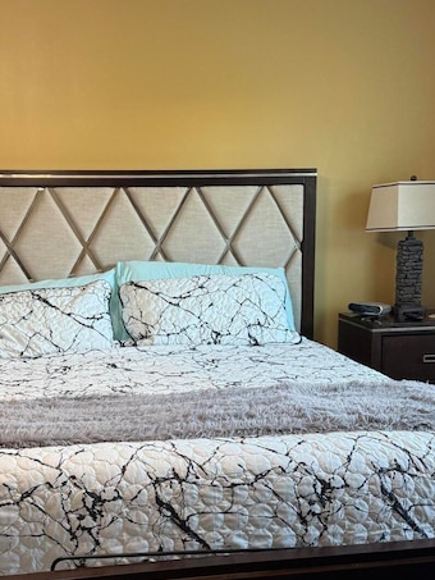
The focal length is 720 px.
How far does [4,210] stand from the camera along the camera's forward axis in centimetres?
358

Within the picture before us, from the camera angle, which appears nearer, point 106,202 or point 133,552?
point 133,552

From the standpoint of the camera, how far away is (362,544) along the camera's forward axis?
1772 millimetres

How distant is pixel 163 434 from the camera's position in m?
1.91

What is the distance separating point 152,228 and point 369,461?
2196mm

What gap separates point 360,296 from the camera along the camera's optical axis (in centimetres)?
416

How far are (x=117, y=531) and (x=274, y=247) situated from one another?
8.06ft

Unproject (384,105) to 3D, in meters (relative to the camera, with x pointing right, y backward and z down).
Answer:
(0.90, -4.13, -1.00)

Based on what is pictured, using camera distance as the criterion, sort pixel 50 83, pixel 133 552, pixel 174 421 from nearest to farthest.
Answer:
pixel 133 552, pixel 174 421, pixel 50 83

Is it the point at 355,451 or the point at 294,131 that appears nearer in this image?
the point at 355,451

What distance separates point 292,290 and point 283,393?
1.67 meters

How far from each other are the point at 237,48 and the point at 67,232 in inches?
51.9

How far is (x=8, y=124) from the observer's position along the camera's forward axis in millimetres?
3665

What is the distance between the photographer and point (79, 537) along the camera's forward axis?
1637mm

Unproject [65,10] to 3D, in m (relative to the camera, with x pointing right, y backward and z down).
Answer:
(-0.76, -3.68, -1.39)

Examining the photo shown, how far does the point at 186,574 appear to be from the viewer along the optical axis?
163cm

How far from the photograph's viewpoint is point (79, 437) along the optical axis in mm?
1855

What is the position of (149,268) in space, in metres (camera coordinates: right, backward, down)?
(-0.35, -3.64, -0.11)

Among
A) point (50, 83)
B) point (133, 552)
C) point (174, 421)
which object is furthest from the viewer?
point (50, 83)

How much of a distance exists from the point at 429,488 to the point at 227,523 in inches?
21.0

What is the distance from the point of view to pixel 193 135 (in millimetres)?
3885

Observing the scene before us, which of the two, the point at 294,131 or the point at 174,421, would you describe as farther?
the point at 294,131

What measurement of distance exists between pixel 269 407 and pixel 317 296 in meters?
2.04
